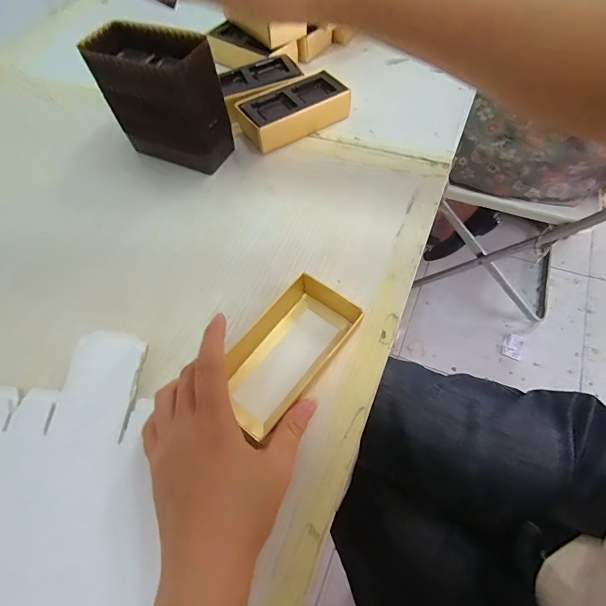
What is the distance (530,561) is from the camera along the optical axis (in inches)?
12.80

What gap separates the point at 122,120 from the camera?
385 millimetres

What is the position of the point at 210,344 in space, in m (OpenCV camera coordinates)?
(-0.056, 0.025, 0.227)

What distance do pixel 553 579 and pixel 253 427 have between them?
0.279m

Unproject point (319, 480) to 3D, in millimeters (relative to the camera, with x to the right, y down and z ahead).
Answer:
(11, 117, 246)

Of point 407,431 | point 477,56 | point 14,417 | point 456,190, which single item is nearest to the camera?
point 477,56

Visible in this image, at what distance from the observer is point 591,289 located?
1093 mm

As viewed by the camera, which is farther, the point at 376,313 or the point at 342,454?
the point at 376,313

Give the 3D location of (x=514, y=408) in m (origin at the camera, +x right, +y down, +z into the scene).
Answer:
(0.228, 0.113, 0.404)

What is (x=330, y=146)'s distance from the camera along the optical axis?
408 mm

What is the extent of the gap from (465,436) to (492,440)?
2.7cm

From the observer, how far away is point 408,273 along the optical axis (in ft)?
1.045

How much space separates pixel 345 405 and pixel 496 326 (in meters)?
0.941

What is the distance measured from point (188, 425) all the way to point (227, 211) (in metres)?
0.239

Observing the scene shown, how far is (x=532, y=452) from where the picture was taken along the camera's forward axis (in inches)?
14.49

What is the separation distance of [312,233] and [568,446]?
33.4cm

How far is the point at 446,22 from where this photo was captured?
8.43 inches

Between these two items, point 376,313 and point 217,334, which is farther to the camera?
point 376,313

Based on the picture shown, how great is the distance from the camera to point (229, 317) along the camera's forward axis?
31.1 centimetres

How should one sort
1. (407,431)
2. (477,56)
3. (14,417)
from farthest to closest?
(407,431), (14,417), (477,56)

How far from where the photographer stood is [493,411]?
388 mm

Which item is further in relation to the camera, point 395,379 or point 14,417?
point 395,379

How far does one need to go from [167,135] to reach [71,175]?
0.123m
